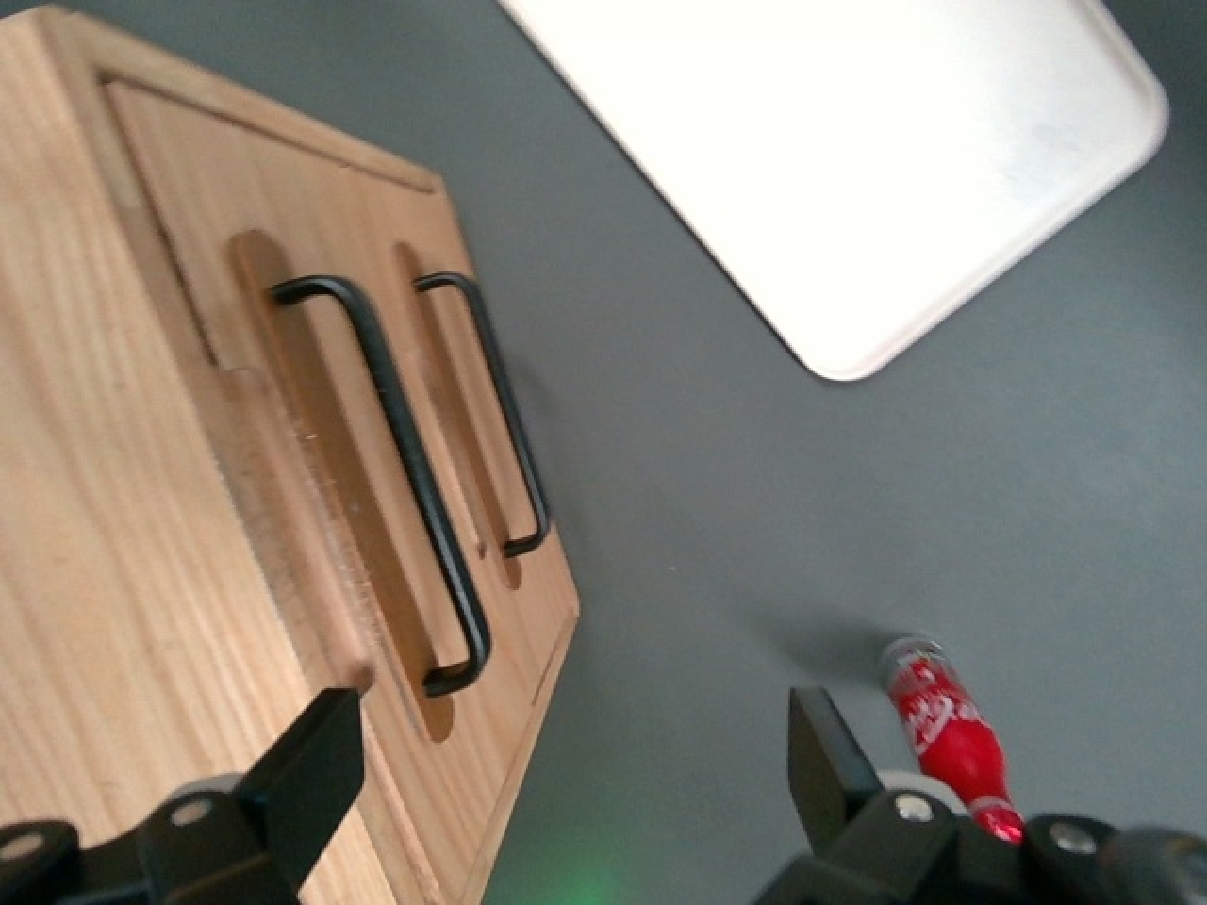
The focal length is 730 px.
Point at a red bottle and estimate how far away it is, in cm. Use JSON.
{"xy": [957, 745], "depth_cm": 44.6}
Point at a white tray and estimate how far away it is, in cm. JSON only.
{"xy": [864, 155], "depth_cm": 48.0}
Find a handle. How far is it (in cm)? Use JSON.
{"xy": [446, 679], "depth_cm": 29.3}
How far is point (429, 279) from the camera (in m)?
0.41
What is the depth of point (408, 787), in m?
0.27
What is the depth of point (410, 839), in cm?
26.5
